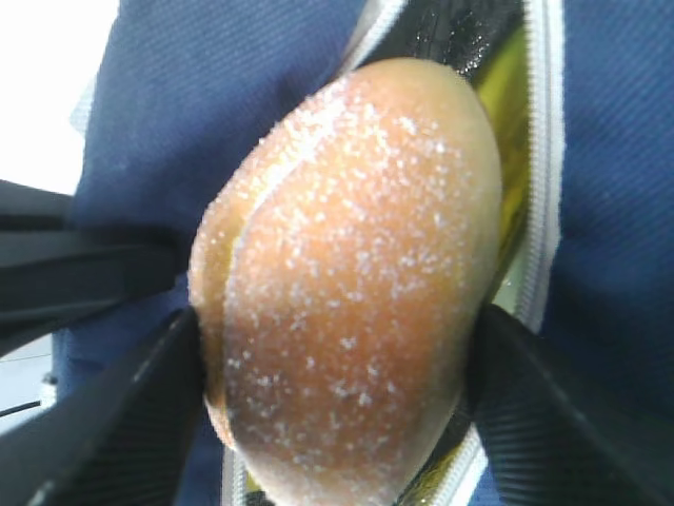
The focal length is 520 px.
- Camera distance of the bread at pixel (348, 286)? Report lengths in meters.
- 0.091 meters
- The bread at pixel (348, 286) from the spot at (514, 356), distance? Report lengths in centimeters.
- 3.3 centimeters
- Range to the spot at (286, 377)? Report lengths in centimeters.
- 9.4 centimeters
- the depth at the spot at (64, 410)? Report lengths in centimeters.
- 7.8 centimeters
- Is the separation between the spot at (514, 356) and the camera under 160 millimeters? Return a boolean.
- True
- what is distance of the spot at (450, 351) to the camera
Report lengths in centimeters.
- 10.1 centimeters
